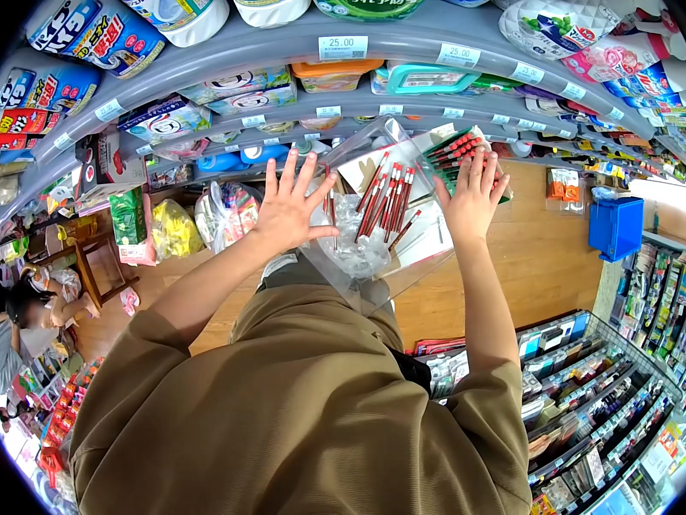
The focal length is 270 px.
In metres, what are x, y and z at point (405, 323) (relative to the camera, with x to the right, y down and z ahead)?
(0.378, 0.407, 1.556)

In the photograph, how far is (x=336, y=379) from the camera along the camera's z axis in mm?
266

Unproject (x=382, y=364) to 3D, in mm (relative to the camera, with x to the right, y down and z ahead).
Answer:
(48, 133, 309)

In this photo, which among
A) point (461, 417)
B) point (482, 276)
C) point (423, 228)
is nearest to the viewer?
point (461, 417)

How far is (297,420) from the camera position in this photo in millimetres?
210

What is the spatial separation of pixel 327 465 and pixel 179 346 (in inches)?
9.59

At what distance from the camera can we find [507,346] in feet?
1.076

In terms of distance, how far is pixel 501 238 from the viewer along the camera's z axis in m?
1.447

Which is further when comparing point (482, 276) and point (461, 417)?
point (482, 276)

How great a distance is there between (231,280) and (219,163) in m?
0.694

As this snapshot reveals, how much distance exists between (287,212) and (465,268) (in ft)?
1.005

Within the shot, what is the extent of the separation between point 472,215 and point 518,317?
1.643 meters

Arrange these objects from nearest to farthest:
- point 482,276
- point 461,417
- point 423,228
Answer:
point 461,417 → point 482,276 → point 423,228

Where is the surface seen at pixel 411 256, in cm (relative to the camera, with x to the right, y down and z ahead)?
(17.1, -0.2, 64.6)

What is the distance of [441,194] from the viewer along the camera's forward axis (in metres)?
0.447

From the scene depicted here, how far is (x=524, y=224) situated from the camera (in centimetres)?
138.8

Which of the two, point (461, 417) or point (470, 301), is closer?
point (461, 417)

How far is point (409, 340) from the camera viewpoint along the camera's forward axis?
1.584 metres

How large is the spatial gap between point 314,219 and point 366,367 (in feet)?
1.083

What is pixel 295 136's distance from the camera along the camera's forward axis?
2.416ft

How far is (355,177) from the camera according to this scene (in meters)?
0.579

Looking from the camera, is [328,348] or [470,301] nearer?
[328,348]

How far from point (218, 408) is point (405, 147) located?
1.944 feet
